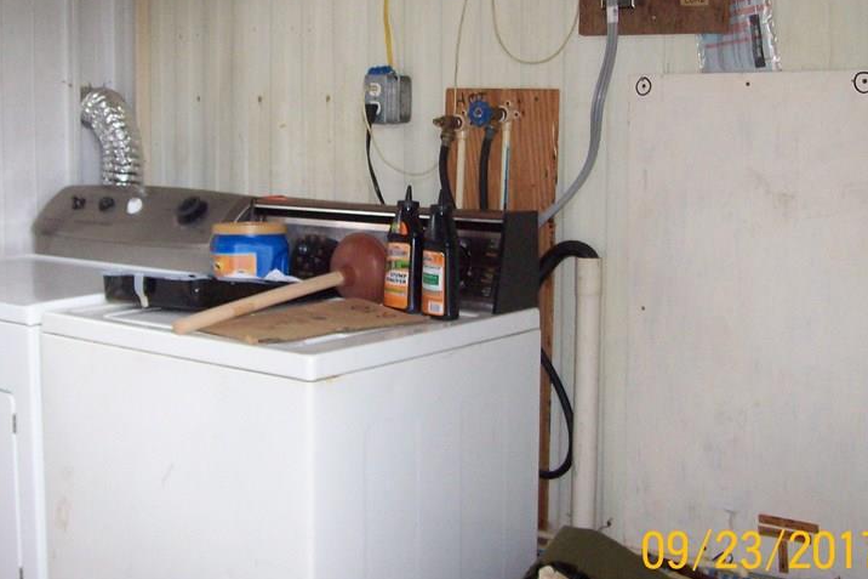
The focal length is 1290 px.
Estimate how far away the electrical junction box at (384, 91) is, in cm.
287.0
